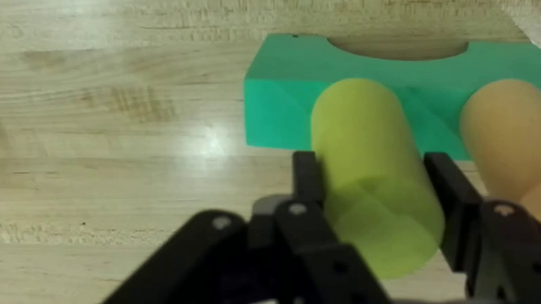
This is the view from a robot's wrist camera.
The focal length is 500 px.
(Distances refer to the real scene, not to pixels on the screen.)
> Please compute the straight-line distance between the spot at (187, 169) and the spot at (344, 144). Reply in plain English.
Best guess: 20.8 centimeters.
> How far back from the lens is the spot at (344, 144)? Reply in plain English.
It's 15.7 centimeters away.
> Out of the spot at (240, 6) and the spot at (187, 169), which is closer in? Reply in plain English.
Should be the spot at (240, 6).
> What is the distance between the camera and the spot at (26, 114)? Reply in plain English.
34.7 centimeters or so.
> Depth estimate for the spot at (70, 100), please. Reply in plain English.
Approximately 33.6 centimeters.
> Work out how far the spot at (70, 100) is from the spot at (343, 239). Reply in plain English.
Straight line: 25.3 centimeters.
